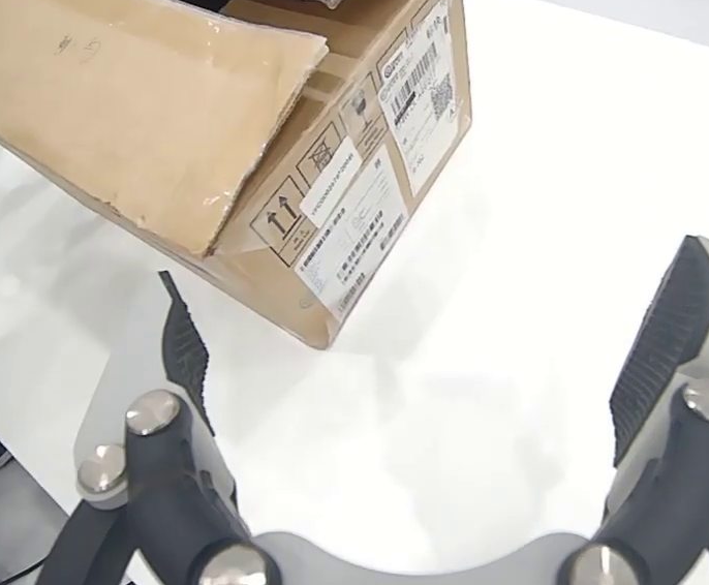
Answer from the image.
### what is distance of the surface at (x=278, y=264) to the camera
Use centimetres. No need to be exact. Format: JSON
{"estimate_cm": 29}

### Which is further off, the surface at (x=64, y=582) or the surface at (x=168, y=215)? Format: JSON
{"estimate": "surface at (x=168, y=215)"}

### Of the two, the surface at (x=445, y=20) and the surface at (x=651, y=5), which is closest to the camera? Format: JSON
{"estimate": "surface at (x=445, y=20)"}

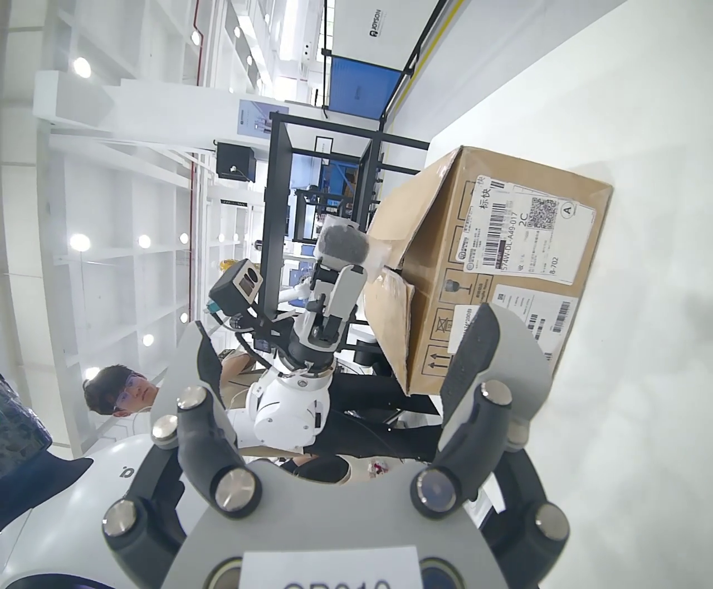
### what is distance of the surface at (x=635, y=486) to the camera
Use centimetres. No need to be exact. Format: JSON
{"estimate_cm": 18}

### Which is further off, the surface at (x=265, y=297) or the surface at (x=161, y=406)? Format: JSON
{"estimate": "surface at (x=265, y=297)"}

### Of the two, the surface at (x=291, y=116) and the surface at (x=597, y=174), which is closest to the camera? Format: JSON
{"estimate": "surface at (x=597, y=174)"}

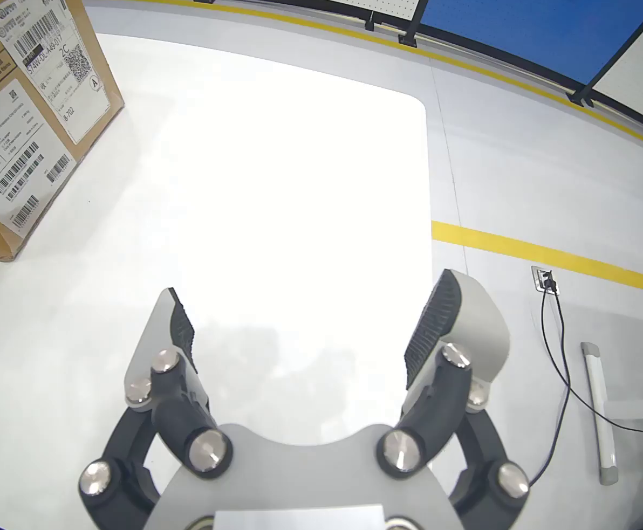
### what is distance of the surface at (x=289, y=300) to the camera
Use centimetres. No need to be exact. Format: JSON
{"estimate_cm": 24}

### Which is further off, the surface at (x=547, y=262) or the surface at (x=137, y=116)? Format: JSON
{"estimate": "surface at (x=547, y=262)"}

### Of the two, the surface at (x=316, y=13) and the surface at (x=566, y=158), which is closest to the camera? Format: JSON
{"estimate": "surface at (x=566, y=158)"}

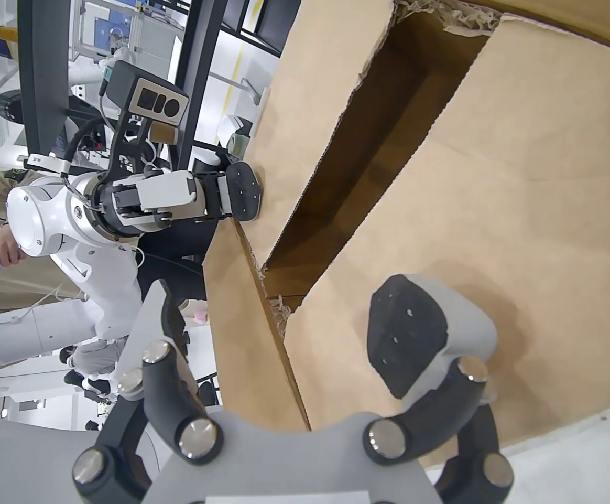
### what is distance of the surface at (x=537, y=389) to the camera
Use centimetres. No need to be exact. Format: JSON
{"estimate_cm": 8}

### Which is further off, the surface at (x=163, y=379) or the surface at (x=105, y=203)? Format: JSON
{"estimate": "surface at (x=105, y=203)"}

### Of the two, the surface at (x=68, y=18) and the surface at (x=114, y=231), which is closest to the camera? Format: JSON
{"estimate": "surface at (x=114, y=231)"}

